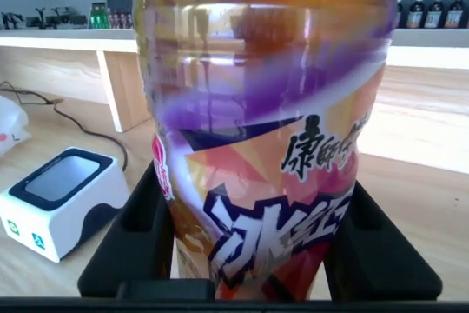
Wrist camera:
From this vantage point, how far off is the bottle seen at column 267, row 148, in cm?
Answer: 6.4
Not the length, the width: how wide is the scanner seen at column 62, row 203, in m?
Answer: 0.142
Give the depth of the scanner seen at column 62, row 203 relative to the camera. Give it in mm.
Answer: 287
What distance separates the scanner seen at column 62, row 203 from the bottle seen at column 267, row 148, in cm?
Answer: 28.6
